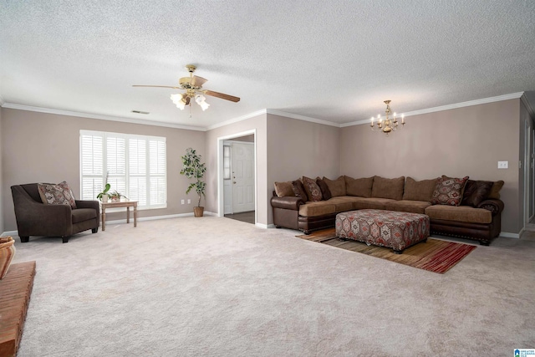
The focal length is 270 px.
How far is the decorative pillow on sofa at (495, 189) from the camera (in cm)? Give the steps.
Edge pixels: (499, 180), (493, 199)
Physical span ≈ 34.3 cm
Apparent span = sqrt((499 - 493)^2 + (199 - 180)^2) = 20 px
Depth = focal length * physical span / apparent span = 270 * 34.3 / 20 = 463.1 cm
